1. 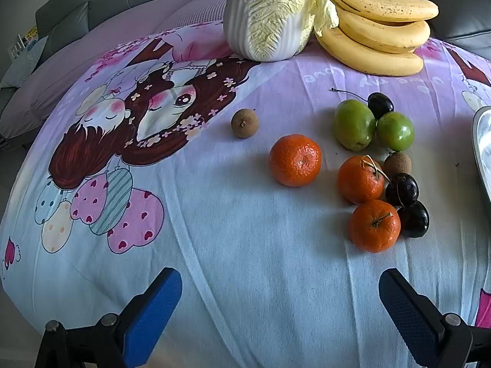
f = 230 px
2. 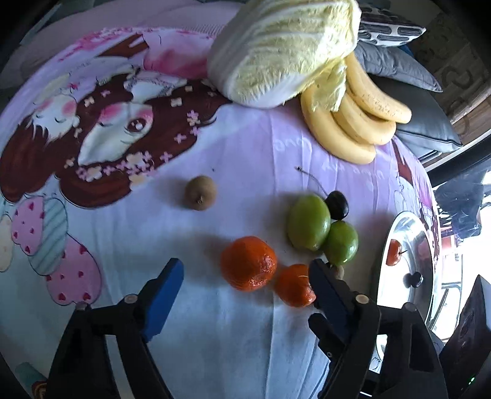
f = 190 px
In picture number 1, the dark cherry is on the right.
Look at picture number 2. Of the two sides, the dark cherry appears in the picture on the right.
